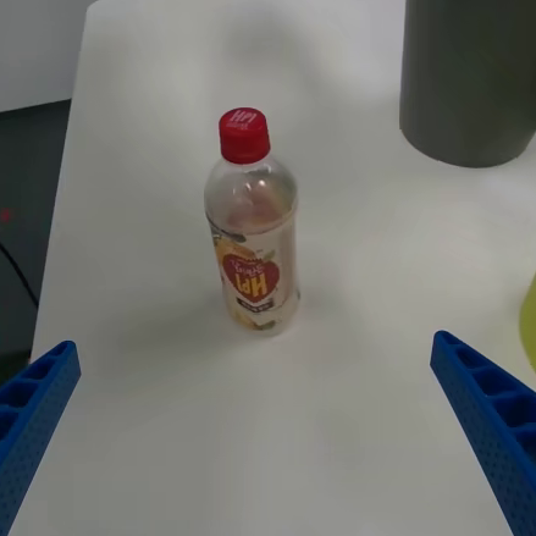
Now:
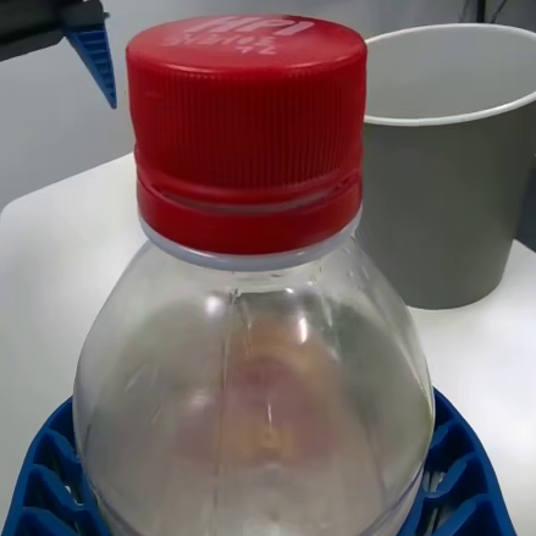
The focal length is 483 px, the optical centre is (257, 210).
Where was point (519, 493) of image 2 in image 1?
[464, 294]
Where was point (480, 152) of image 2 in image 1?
[532, 14]
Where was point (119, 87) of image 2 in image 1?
out of view
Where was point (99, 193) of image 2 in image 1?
[179, 12]
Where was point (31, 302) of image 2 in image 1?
[107, 86]
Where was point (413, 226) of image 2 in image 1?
[453, 77]
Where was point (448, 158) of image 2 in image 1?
[502, 13]
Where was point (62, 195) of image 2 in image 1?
[145, 7]
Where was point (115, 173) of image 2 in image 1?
out of view
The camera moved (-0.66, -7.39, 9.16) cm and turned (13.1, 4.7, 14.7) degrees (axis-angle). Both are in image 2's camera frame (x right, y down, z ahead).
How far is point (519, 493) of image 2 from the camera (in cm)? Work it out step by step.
Same point in image 1: (464, 294)
Lens distortion: too large to triangulate
Depth ≈ 34.2 cm
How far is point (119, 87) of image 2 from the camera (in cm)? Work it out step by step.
Same point in image 1: out of view, so can't triangulate
Depth ≈ 169.5 cm
